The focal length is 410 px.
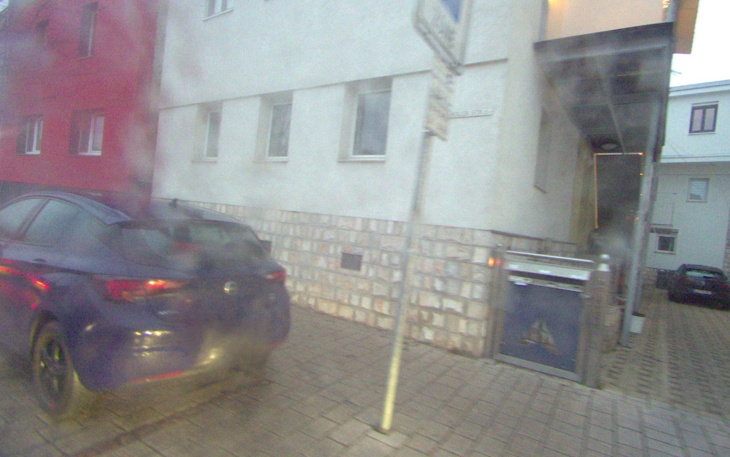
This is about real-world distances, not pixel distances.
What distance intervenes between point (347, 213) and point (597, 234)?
8891mm

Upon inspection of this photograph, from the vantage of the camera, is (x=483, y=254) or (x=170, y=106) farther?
(x=170, y=106)

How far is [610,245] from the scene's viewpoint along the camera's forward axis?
1176 cm

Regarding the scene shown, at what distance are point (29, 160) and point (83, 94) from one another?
11.9ft

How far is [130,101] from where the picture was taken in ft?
32.4

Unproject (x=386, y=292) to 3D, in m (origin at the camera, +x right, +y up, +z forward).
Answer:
(0.30, -0.85, 5.57)

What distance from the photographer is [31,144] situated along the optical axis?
13.6 metres

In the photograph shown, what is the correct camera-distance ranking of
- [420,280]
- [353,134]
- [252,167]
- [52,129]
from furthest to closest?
[52,129]
[252,167]
[353,134]
[420,280]

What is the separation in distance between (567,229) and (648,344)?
105 inches

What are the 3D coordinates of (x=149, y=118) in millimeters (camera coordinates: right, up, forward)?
(-5278, 2591, 10067)

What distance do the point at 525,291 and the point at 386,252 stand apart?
72.8 inches

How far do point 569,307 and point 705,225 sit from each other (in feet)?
68.6

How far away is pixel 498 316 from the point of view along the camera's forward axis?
4.88 m

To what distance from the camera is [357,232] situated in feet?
19.4

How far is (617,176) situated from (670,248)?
45.9ft

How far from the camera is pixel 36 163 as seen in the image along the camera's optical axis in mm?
12551

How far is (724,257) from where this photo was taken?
1912 centimetres

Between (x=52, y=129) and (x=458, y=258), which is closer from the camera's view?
(x=458, y=258)

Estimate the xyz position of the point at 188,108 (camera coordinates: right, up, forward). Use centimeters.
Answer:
(-372, 242, 866)

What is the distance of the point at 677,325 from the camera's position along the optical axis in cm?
975

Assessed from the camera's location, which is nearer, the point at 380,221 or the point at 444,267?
the point at 444,267

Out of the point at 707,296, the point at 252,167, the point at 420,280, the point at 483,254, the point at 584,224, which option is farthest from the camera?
the point at 707,296

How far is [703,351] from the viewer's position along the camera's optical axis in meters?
6.95
